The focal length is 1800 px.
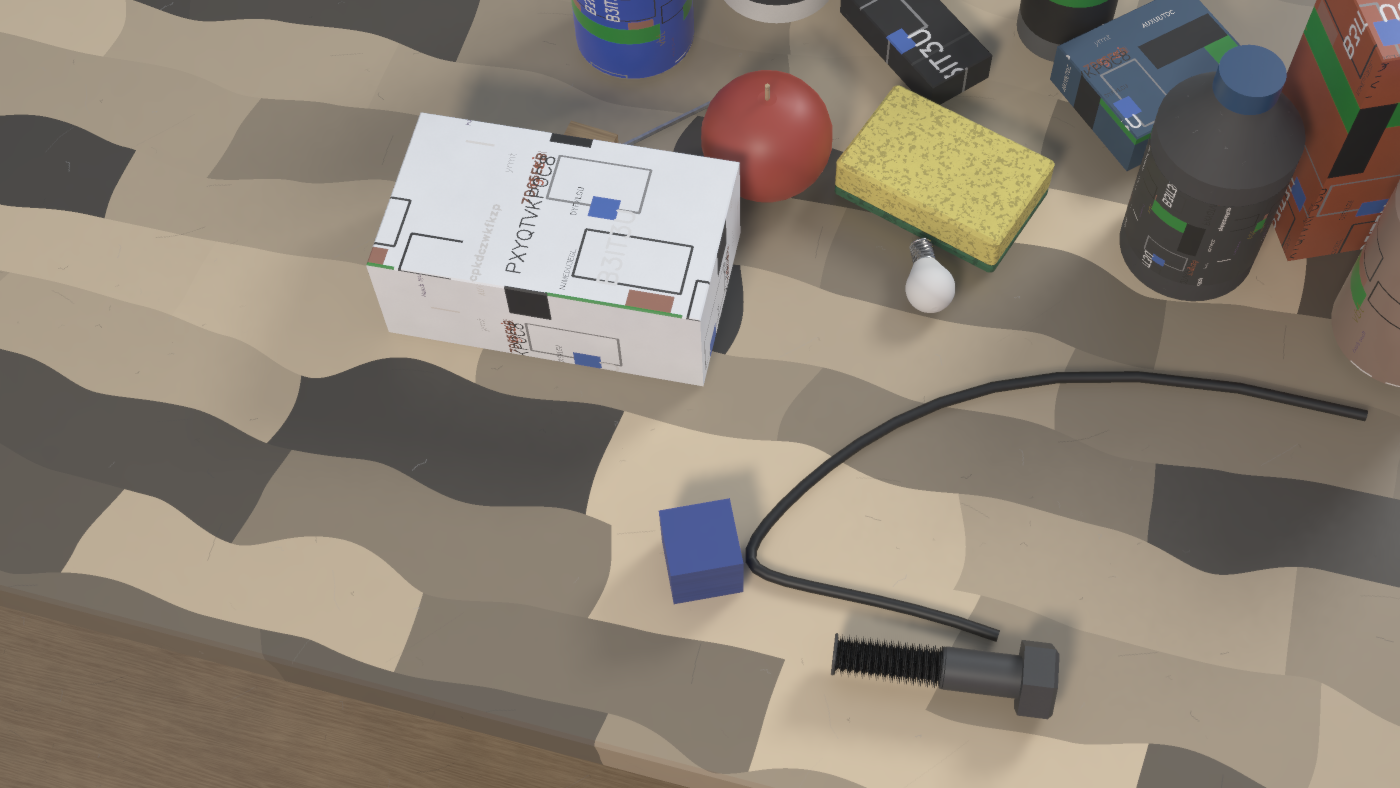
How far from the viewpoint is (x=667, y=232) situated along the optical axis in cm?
86.8

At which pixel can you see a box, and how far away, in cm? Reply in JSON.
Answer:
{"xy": [558, 247], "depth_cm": 86.5}

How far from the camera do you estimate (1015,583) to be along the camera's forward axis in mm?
844

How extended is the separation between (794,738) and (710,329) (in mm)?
206

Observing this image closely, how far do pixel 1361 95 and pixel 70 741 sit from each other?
121.9 centimetres

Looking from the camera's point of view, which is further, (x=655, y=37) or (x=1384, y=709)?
(x=655, y=37)

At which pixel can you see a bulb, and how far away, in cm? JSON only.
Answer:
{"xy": [928, 279], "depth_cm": 89.8}

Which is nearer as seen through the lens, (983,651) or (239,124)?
(983,651)

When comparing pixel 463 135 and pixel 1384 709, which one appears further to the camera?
pixel 463 135

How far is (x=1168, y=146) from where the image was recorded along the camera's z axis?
841 mm

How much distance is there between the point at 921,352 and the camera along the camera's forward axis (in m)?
0.906

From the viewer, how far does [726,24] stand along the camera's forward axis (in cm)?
101.2

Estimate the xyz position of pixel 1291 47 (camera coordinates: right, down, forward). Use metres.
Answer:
(0.327, -0.191, 0.994)

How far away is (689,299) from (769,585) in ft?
0.459

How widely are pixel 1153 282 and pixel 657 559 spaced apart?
291 millimetres

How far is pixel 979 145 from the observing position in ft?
3.060

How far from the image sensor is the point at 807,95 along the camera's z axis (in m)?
0.914

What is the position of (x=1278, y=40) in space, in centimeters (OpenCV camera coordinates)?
(32.0, -19.6, 99.7)

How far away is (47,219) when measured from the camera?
0.959 metres
